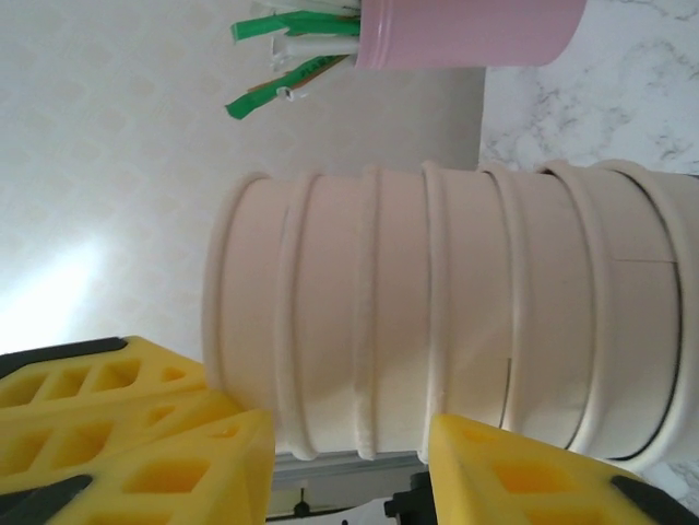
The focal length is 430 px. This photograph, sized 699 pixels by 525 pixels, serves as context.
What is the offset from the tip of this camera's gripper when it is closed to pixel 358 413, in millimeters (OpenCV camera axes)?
(2, -3, 3)

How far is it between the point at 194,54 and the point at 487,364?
49.8 cm

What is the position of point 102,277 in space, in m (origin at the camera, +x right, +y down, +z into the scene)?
(-0.321, 0.015, 0.554)

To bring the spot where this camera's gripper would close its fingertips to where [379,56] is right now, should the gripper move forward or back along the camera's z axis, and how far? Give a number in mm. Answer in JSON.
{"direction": "forward", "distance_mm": 220}

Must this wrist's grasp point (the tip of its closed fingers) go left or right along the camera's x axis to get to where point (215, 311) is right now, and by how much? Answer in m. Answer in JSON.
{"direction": "left", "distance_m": 0.030}

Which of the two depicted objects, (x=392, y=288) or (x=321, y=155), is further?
(x=321, y=155)

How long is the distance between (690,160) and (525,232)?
198 mm

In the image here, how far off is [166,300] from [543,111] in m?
0.50

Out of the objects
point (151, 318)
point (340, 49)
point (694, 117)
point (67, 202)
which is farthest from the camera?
point (151, 318)

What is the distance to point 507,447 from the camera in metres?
0.07

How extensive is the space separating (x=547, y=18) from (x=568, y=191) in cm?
26.6

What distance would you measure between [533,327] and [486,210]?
1.12 inches

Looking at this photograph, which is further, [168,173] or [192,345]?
[192,345]

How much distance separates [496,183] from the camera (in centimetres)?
10.7

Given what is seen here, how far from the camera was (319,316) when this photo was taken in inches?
3.69

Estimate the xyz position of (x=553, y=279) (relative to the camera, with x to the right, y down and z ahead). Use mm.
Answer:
(44, 3, 93)

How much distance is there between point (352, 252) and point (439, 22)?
10.44 inches

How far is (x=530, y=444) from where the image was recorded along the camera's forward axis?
73mm

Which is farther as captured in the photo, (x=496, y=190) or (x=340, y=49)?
(x=340, y=49)

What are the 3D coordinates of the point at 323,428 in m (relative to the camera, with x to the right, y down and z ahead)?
(-0.006, 0.038, 0.100)

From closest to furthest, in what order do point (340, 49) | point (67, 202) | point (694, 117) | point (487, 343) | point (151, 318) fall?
point (487, 343), point (694, 117), point (340, 49), point (67, 202), point (151, 318)

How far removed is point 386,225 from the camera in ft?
0.32

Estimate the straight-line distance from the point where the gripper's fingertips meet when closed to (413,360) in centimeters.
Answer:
2.0

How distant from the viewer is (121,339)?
118 millimetres

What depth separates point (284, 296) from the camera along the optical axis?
0.09 meters

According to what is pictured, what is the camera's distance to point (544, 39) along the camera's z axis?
31.4 cm

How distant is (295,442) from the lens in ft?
0.33
